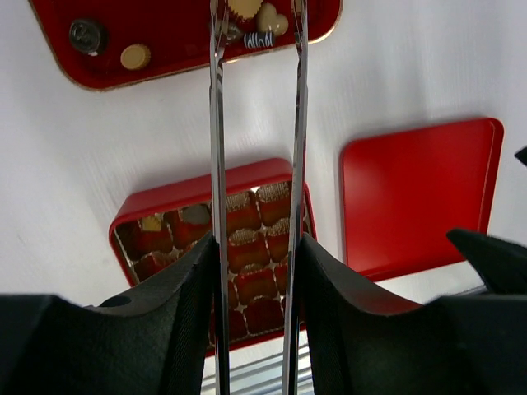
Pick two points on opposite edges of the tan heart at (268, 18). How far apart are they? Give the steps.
Real size ≈ 2.7 cm
Edges: (256, 15), (288, 23)
Size in the image = √((288 - 256)² + (23 - 15)²) = 33 px
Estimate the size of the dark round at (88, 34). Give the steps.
Real size ≈ 2.5 cm
Edges: (88, 20), (88, 53)
Size in the image = 53 - 20 = 33 px
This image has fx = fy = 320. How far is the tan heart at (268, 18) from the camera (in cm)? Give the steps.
Depth = focal length × real size / size in the image = 320 × 2.7 / 33 = 26.2 cm
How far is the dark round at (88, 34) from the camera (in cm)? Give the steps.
Depth = focal length × real size / size in the image = 320 × 2.5 / 33 = 24.2 cm
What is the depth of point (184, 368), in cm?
7.6
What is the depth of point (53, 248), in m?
0.34
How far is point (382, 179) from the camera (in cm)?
36.1
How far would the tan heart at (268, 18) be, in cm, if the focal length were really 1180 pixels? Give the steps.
Depth = focal length × real size / size in the image = 1180 × 2.7 / 33 = 96.5 cm
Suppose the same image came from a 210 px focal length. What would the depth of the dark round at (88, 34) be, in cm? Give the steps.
Depth = focal length × real size / size in the image = 210 × 2.5 / 33 = 15.9 cm
